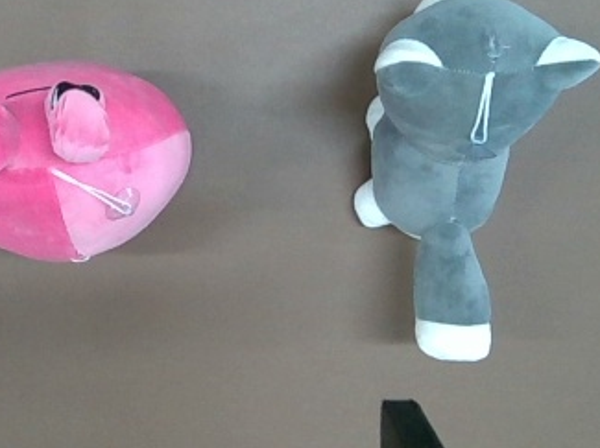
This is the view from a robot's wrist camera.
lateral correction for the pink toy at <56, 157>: left
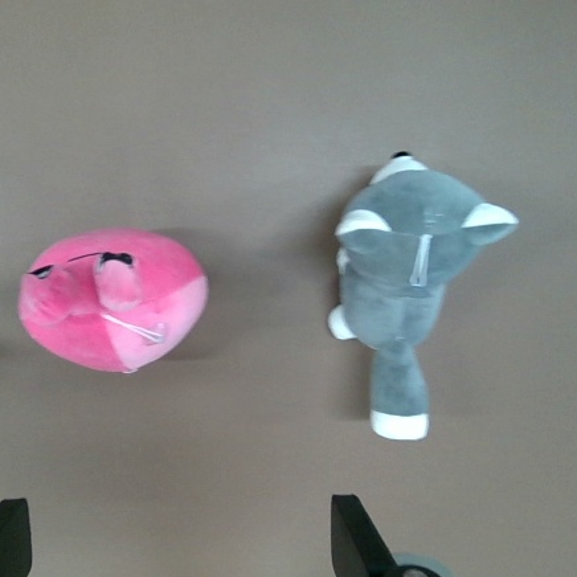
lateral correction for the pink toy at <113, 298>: left
